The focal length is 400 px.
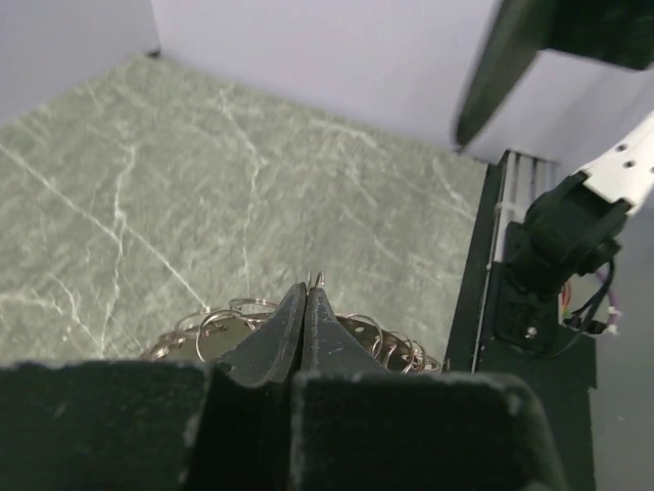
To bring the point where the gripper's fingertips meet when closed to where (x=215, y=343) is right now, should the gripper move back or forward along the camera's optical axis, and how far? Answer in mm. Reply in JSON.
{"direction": "forward", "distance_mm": 256}

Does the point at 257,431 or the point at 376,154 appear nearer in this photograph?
the point at 257,431

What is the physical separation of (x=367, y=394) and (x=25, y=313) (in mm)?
493

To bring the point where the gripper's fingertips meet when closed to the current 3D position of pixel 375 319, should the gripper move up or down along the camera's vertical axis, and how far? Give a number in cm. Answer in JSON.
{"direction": "down", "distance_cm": 6.2}

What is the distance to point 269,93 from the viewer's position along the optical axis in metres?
0.74

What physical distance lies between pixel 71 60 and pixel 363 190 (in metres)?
0.54

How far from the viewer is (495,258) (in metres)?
0.53

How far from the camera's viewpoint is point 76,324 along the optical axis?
1.331 ft

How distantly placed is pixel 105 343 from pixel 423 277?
0.36m

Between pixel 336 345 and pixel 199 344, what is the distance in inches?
13.57

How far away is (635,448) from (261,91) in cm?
73.4

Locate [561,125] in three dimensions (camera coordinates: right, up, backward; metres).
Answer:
(0.378, 0.196, -0.634)

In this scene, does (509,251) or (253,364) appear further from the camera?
(509,251)

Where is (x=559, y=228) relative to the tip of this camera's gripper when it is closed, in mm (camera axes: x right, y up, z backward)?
(238, 37, -245)

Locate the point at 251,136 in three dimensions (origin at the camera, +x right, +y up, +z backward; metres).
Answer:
(-0.120, 0.181, -0.648)

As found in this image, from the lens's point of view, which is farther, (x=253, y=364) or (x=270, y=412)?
(x=253, y=364)

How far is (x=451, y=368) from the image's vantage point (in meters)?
0.42

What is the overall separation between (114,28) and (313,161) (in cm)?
45.3

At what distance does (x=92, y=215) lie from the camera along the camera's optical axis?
503 mm

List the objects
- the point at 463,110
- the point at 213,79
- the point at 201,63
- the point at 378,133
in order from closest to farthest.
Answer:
the point at 463,110 → the point at 378,133 → the point at 213,79 → the point at 201,63

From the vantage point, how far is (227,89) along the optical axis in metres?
0.73

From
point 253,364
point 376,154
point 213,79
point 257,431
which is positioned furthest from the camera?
point 213,79

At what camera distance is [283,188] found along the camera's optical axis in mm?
572

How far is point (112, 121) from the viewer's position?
2.081 feet

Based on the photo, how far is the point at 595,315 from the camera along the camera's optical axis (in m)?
0.47

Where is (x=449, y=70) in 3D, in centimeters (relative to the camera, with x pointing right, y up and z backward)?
(19.9, 28.6, -64.0)

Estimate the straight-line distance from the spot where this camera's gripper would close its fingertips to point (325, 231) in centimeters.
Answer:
37.9
